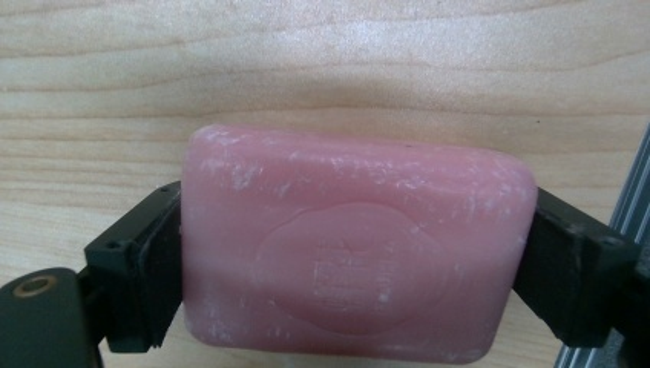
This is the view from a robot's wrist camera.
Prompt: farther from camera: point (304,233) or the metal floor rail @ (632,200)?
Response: the metal floor rail @ (632,200)

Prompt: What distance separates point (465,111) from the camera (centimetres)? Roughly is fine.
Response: 9 centimetres

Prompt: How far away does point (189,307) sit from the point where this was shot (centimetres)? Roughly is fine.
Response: 7 centimetres

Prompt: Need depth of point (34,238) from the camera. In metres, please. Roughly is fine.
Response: 0.10 metres

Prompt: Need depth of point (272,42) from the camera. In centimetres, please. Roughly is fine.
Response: 9 centimetres

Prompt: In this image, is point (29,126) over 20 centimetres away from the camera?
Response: no

